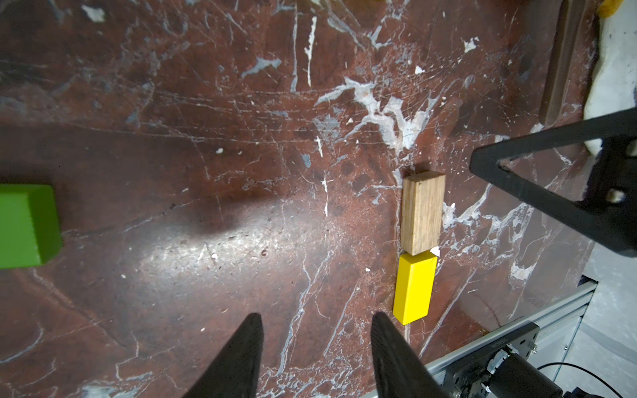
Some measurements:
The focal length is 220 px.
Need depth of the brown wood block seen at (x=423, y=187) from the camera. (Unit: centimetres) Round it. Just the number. 16
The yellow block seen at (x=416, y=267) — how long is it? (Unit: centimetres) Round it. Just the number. 6
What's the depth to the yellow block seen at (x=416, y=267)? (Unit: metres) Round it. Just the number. 0.19
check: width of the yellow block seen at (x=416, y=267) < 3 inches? Yes.
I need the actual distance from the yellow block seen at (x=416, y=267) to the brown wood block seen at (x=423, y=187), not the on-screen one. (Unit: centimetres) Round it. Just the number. 7
